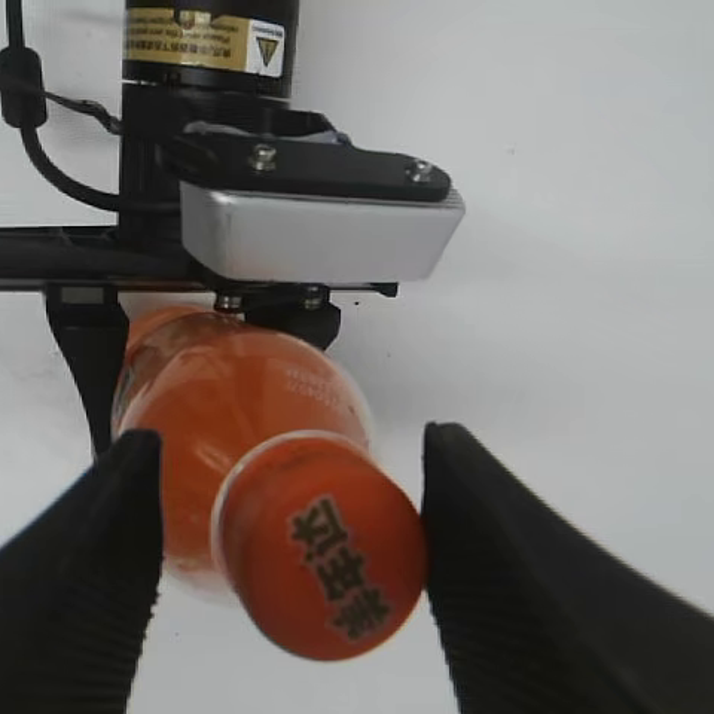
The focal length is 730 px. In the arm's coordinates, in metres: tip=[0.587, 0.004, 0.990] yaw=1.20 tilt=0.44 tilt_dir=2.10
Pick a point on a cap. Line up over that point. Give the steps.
Cap: at (333, 563)
Spot straight below the gripper: (298, 487)
Gap right in the picture ≈ -0.001 m
Gap up in the picture ≈ -0.006 m
Picture right, in the arm's axes = (cos(yaw), sin(yaw)) = (cos(1.20), sin(1.20)) = (0.362, 0.932)
Picture up, in the arm's axes = (-sin(yaw), cos(yaw)) = (-0.932, 0.362)
Move = gap right × picture right + gap up × picture up = -0.001 × (0.362, 0.932) + (-0.006) × (-0.932, 0.362) = (0.005, -0.003) m
Target = tip + move = (0.587, 0.004) + (0.005, -0.003) = (0.592, 0.001) m
Length of the move = √(0.005² + (-0.003)²) = 0.006 m
Already lined up (within 0.02 m)? 0.006 < 0.02, so yes
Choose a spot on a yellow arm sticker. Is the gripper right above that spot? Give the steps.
Yellow arm sticker: at (207, 33)
Spot straight below the gripper: (298, 487)
Gap right in the picture ≈ 0.005 m (measured parallel to the ground, though from here the point appears left of the landing spot)
Gap up in the picture ≈ 0.104 m
Picture right, in the arm's axes = (cos(yaw), sin(yaw)) = (cos(1.20), sin(1.20)) = (0.362, 0.932)
Picture up, in the arm's axes = (-sin(yaw), cos(yaw)) = (-0.932, 0.362)
Move = gap right × picture right + gap up × picture up = 0.005 × (0.362, 0.932) + 0.104 × (-0.932, 0.362) = (-0.095, 0.042) m
Target = tip + move = (0.587, 0.004) + (-0.095, 0.042) = (0.492, 0.046) m
Length of the move = √((-0.095)² + 0.042²) = 0.104 m
Lined up (within 0.02 m)? 0.104 ≥ 0.02, so no
